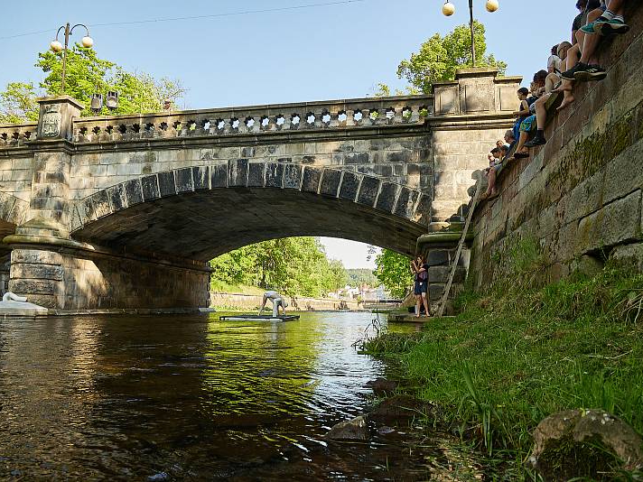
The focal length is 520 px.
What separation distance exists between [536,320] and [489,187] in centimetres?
570

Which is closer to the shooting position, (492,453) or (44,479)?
(44,479)

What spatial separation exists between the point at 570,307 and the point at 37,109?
35742 mm

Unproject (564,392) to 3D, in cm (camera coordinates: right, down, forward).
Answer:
(96, 60, 209)

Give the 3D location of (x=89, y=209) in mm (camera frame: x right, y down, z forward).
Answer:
(-6917, -931, 15554)

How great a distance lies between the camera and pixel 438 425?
247cm

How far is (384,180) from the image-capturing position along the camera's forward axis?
1344 cm

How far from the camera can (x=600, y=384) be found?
1974mm

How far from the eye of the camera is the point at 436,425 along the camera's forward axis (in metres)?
2.47

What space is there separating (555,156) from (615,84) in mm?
1439

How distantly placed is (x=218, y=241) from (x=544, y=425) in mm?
21638

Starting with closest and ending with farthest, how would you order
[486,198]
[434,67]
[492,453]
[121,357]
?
[492,453], [121,357], [486,198], [434,67]

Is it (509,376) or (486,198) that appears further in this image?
(486,198)

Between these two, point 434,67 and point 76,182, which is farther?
point 434,67

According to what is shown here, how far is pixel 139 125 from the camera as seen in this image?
15660 mm

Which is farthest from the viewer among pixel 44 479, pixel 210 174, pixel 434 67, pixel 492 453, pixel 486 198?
pixel 434 67

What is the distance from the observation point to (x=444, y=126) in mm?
12730

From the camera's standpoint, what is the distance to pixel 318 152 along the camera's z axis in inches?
552

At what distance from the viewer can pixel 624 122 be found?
3851mm

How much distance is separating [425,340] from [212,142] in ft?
36.1

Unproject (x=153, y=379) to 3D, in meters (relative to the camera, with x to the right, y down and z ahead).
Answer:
(-1.19, 0.99, 3.71)

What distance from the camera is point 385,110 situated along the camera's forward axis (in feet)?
45.4

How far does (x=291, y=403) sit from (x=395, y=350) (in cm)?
282
